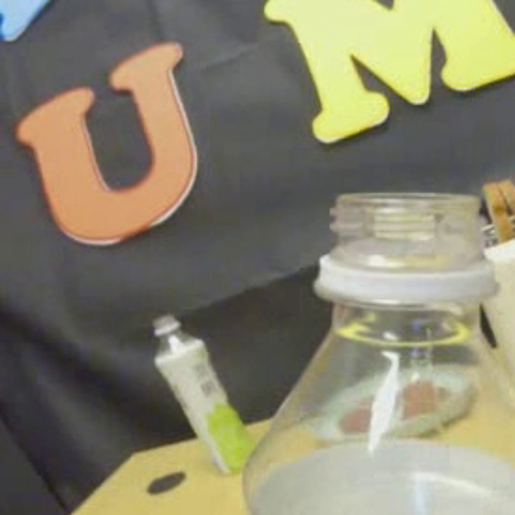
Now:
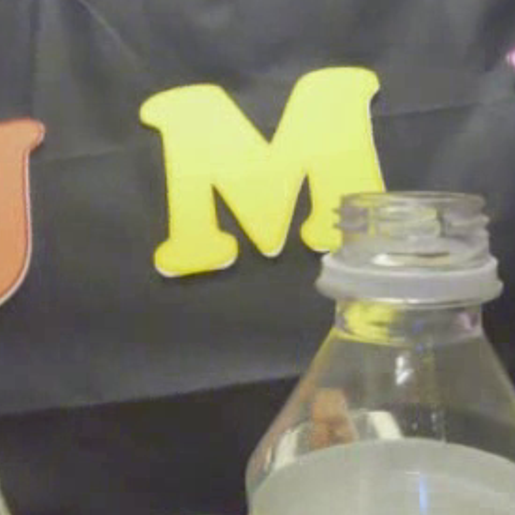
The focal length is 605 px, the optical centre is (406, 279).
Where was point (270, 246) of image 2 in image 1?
[417, 95]
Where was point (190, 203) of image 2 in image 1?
[333, 75]
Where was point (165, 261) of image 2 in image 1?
[324, 130]
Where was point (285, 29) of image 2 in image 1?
out of view
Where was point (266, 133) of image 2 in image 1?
[386, 3]
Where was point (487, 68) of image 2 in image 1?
out of view
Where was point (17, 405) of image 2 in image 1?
[208, 297]
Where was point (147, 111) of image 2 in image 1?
[270, 10]
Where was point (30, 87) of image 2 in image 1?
[155, 17]
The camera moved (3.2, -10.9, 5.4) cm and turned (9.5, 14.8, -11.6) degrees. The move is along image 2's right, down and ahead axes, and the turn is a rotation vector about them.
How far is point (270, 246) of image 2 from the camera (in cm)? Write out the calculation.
Same point in image 1: (417, 95)
Lens distortion: too large to triangulate
Depth by eye ~ 73.0 cm
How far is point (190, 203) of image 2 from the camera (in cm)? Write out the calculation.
Same point in image 1: (333, 75)
Lens distortion: too large to triangulate
Depth by eye ~ 71.1 cm
